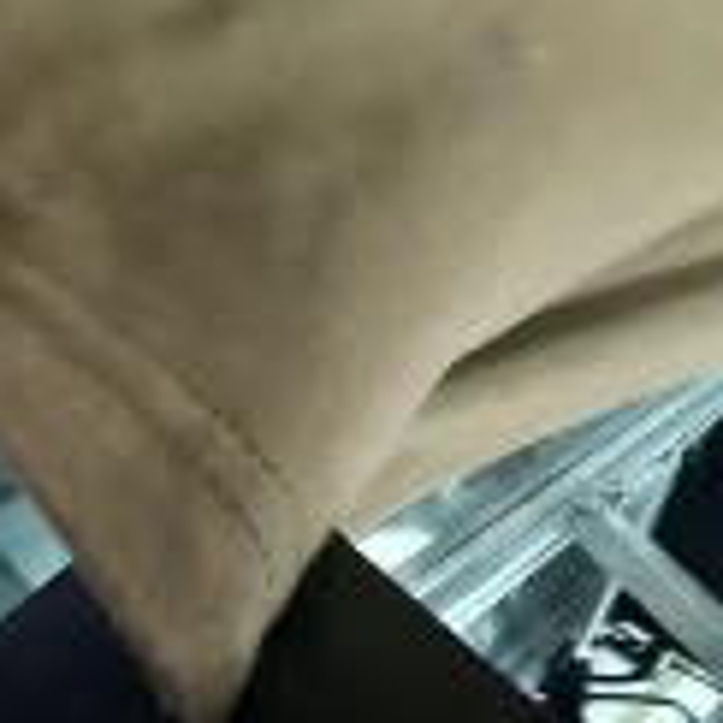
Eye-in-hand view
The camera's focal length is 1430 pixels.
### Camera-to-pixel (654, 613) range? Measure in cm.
60.9 centimetres

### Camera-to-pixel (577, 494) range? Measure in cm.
64.7 centimetres

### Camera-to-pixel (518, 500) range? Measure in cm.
61.2 centimetres

